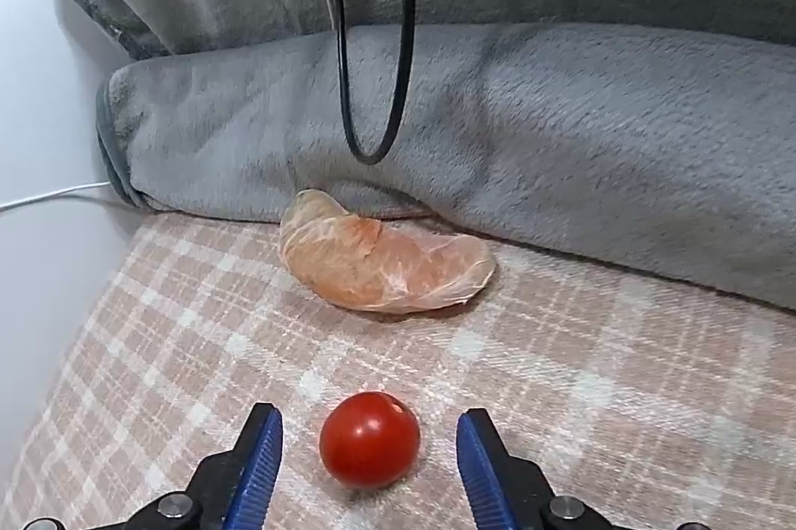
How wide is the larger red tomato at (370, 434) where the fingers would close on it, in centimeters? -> 3.1cm
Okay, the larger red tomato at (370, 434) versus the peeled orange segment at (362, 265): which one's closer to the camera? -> the larger red tomato
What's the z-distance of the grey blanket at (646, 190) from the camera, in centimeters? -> 11.5cm
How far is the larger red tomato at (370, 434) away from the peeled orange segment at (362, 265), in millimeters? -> 65mm
